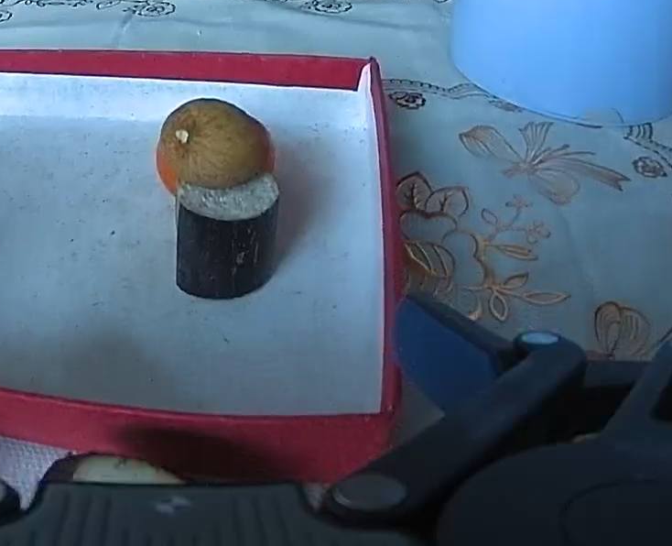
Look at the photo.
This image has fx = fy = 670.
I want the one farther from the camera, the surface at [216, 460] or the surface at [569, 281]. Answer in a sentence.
Ranking the surface at [216, 460] and the surface at [569, 281] by depth, the farther comes out as the surface at [569, 281].
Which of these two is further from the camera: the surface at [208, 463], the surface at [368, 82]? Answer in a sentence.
Between the surface at [208, 463] and the surface at [368, 82], the more distant from the lens is the surface at [368, 82].
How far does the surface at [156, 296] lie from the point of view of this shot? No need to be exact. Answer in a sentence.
The surface at [156, 296] appears at a camera distance of 9 inches.
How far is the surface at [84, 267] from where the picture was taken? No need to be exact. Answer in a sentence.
In this image, the depth of the surface at [84, 267] is roughly 9 inches.
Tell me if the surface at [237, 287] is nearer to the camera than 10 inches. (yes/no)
Yes.
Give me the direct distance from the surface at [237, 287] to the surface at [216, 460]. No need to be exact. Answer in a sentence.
From the surface at [237, 287] to the surface at [216, 460] it is 3 inches.
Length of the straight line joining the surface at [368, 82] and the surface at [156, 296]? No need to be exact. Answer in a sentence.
The segment joining the surface at [368, 82] and the surface at [156, 296] has a length of 5 inches.
